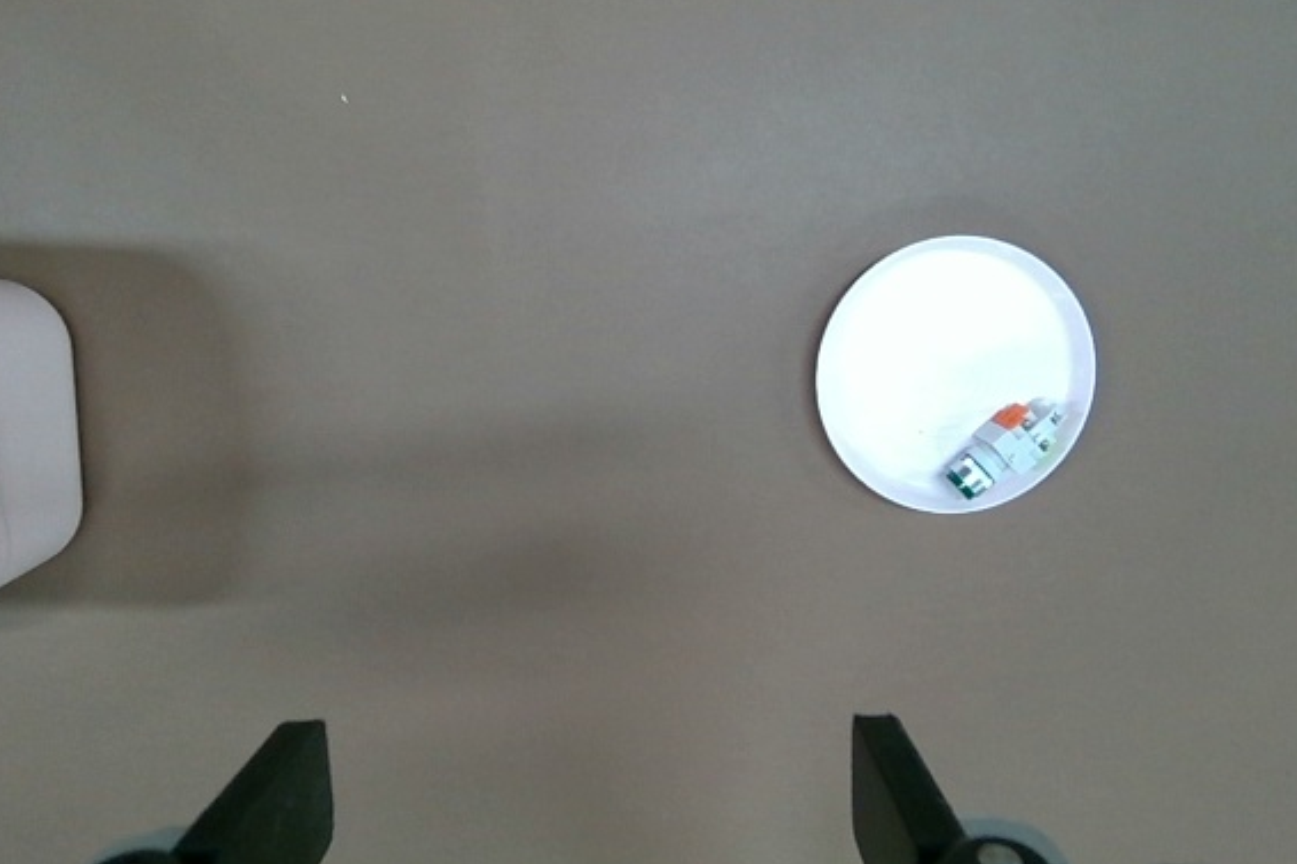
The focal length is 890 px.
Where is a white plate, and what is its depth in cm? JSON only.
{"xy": [956, 328], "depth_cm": 59.4}
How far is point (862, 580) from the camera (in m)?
0.624
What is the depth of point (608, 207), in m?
0.590
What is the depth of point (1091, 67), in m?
0.571
